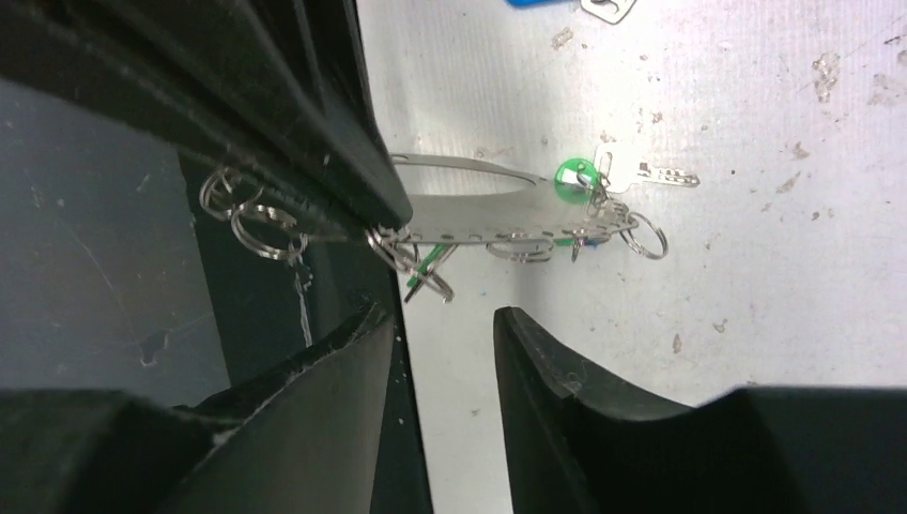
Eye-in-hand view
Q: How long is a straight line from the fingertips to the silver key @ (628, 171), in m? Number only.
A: 0.148
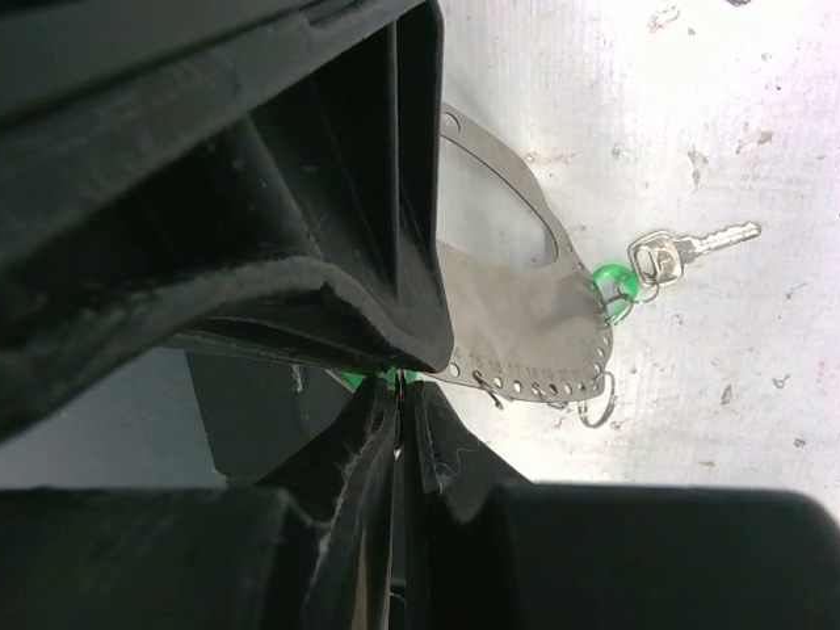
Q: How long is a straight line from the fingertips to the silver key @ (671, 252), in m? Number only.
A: 0.165
